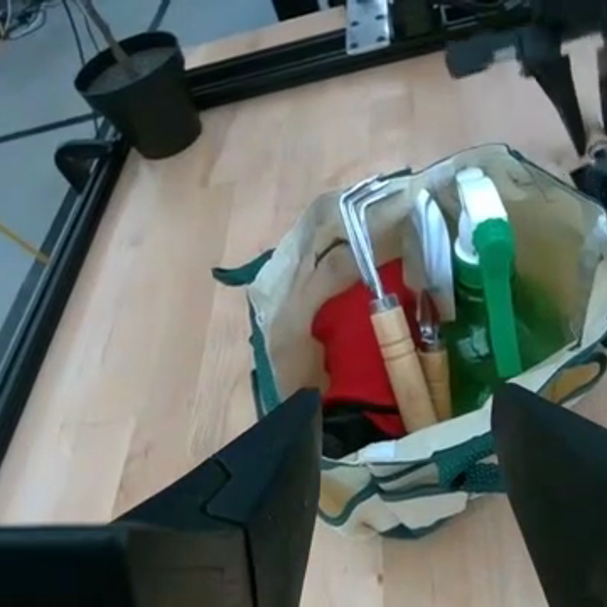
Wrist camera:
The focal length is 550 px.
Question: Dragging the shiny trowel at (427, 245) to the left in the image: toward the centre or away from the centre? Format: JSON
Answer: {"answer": "toward the centre"}

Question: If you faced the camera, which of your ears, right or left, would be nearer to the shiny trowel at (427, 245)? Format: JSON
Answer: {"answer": "left"}

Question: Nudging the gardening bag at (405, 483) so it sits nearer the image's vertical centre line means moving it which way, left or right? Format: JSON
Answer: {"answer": "left"}

